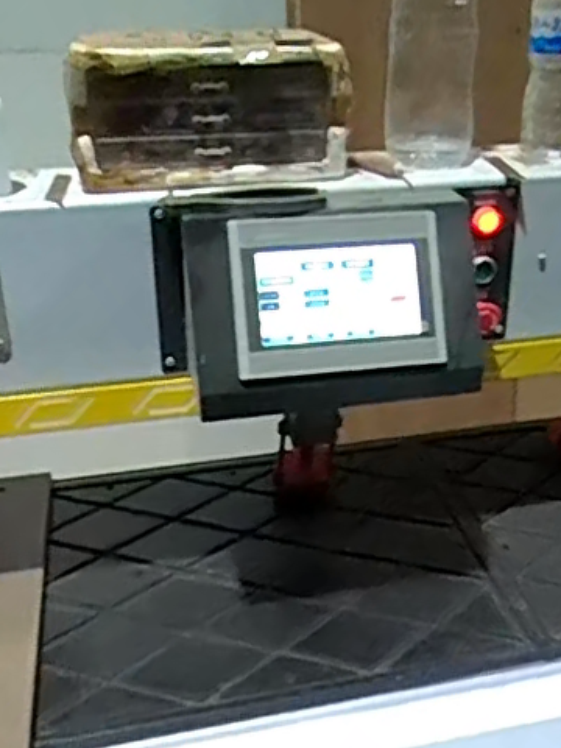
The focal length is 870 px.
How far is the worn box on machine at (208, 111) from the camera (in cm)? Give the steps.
Endpoints: (67, 107), (352, 98)
Actual span ≈ 28.4 cm
Apparent span = √((352 - 67)² + (107 - 98)²) = 285 px
Depth = focal length · actual span / apparent span = 870 · 28.4 / 285 = 86.7 cm
